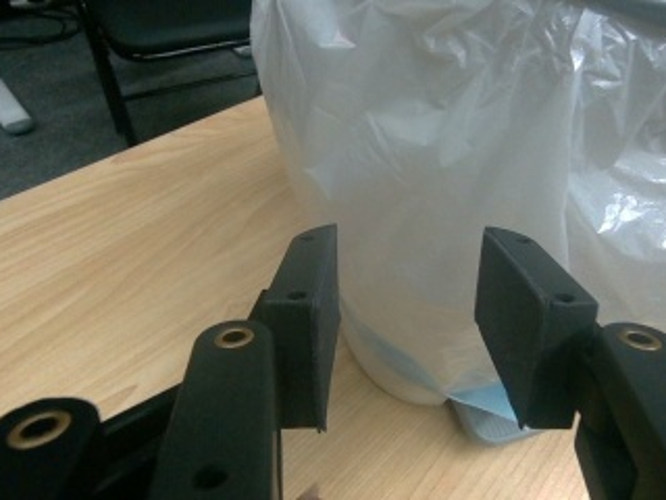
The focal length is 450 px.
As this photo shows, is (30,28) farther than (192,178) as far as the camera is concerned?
Yes

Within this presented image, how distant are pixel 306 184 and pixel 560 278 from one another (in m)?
0.09

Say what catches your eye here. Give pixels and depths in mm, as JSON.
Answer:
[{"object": "crinkled plastic bag", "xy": [467, 157], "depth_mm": 107}]

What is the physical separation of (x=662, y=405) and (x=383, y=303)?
108 millimetres

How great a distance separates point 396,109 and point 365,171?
0.02 m

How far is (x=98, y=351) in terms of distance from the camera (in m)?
0.29

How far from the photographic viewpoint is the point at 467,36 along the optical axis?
0.315 ft

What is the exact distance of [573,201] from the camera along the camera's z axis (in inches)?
4.03

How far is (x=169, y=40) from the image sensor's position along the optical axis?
86.3 cm

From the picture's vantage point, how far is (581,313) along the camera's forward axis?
0.07m

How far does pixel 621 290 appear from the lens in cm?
11.9

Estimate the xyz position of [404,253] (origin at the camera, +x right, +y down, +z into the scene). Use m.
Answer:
(0.022, 0.001, 0.134)

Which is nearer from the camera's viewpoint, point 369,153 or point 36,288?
point 369,153

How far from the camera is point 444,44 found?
0.10 metres

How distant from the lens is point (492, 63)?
0.313 feet

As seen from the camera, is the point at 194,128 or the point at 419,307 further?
the point at 194,128

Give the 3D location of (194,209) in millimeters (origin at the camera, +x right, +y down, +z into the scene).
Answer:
(-108, -32, 366)

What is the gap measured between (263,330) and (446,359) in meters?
0.11
